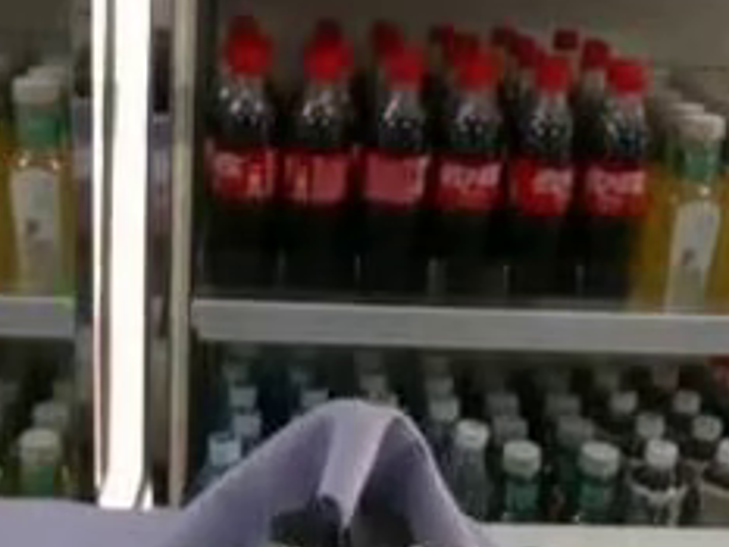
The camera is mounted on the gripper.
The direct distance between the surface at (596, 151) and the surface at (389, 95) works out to 199 millimetres.
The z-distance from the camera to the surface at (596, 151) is 976 millimetres.
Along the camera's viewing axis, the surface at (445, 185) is 972 millimetres out.
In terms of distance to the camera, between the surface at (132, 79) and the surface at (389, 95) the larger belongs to the surface at (389, 95).
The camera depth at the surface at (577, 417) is 1117 millimetres.
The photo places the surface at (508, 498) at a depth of 1039 millimetres.
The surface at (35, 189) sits 932 millimetres from the camera.
